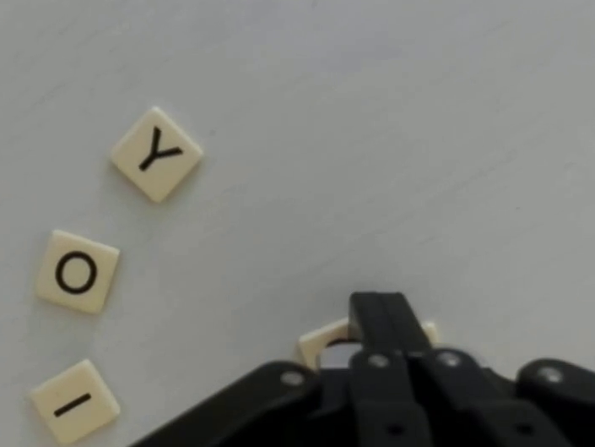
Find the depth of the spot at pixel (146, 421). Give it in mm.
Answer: 173 millimeters or so.
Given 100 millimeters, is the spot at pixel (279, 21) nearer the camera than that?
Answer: no
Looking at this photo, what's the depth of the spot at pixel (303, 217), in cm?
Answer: Somewhere near 17.4 centimeters.
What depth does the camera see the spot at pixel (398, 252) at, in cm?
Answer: Maybe 17.9 centimeters.
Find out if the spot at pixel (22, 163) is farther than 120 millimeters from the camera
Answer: yes
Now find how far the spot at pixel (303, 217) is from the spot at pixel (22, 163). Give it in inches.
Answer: That's roughly 3.0 inches.
